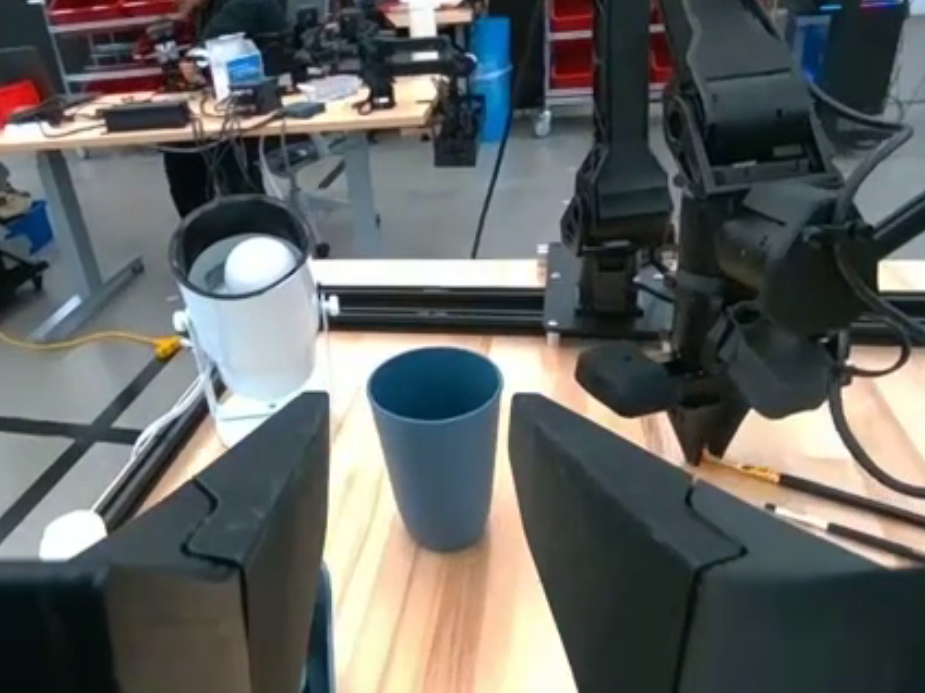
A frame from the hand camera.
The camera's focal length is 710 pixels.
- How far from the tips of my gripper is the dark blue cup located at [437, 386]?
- 38 centimeters
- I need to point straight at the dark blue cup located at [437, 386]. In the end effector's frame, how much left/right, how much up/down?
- right: 4 centimeters, down: 16 centimeters
